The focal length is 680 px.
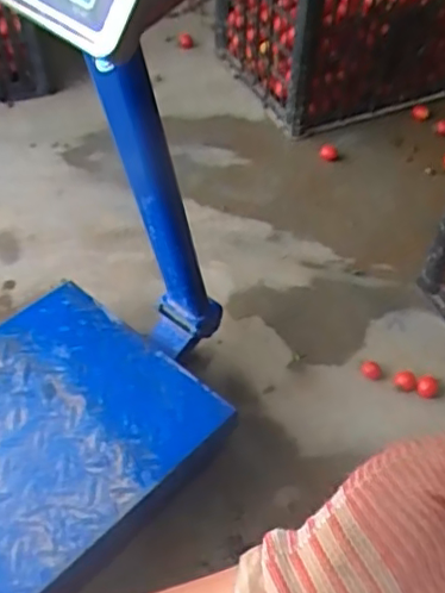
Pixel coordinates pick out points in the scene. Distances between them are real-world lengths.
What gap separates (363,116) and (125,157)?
0.867 metres

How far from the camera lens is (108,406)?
0.766 meters

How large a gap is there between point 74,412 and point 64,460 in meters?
0.059

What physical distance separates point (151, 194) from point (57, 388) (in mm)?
264

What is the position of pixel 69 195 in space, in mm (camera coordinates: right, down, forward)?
(-258, -170, 1157)

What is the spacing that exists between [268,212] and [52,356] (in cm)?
48.4

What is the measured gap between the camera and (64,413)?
0.755 metres

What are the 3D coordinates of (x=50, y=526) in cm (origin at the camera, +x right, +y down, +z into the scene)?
(-16.8, 22.4, 67.1)

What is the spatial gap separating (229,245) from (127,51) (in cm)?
67.7

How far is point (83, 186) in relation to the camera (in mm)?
1162

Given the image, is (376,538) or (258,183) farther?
(258,183)

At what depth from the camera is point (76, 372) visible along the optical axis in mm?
797

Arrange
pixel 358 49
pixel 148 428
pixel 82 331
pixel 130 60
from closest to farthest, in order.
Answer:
pixel 130 60
pixel 148 428
pixel 82 331
pixel 358 49

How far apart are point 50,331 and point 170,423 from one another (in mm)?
200

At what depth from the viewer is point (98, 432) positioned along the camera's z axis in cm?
74.3

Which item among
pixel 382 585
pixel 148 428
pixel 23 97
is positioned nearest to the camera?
pixel 382 585

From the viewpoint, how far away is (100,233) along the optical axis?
42.09 inches

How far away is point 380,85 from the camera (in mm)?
1307

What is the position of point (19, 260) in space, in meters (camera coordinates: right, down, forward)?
(-0.312, -0.056, 1.054)

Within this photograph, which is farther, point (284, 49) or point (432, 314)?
point (284, 49)

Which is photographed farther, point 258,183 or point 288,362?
point 258,183

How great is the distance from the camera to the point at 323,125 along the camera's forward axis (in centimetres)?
130.2

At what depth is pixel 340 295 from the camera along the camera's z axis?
1.043 m
